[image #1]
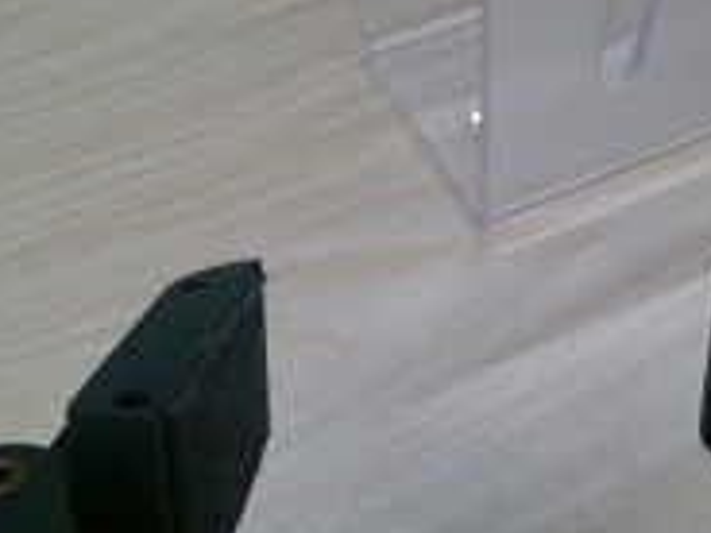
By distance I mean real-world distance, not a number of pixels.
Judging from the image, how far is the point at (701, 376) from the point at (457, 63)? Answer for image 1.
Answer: 99 millimeters
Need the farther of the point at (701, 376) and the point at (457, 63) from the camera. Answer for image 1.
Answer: The point at (457, 63)
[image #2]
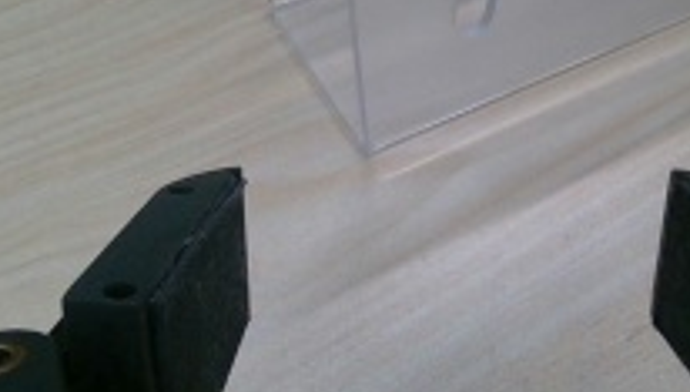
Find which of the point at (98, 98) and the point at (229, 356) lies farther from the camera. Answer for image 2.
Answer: The point at (98, 98)
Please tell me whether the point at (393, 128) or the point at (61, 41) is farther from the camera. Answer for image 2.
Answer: The point at (61, 41)
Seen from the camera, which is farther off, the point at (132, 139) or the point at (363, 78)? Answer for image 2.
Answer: The point at (132, 139)
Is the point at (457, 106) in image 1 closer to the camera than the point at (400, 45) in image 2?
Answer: Nope
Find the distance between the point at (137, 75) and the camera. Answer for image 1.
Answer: 220 millimeters
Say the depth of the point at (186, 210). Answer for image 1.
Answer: 190 millimeters
